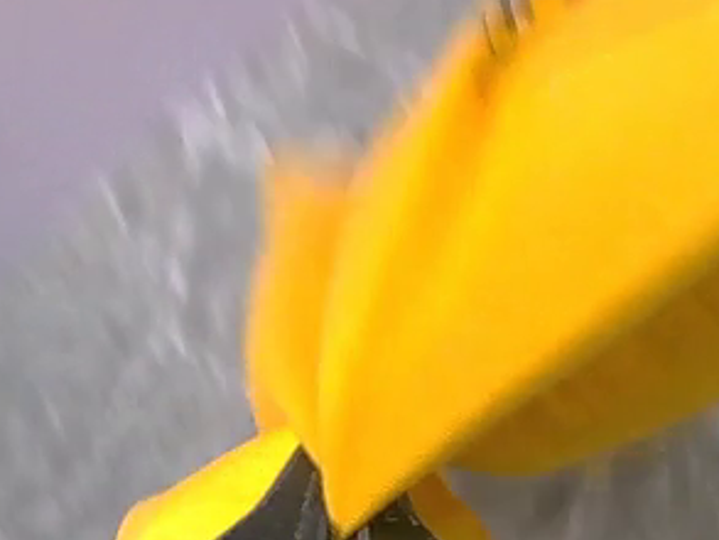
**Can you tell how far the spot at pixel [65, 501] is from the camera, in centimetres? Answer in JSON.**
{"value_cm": 58.6}

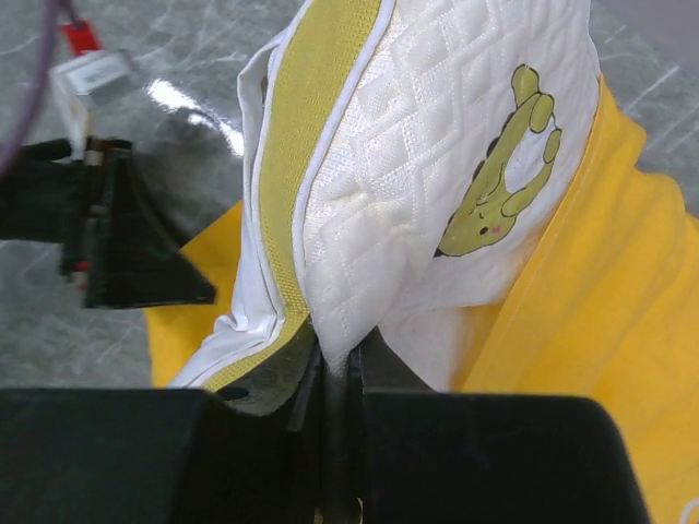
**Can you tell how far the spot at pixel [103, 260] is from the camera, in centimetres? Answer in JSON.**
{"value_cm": 26.6}

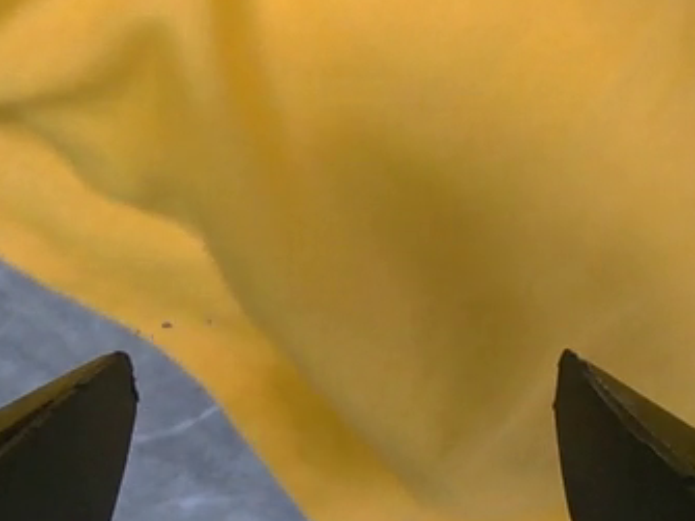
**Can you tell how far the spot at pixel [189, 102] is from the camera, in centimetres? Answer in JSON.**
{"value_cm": 15.0}

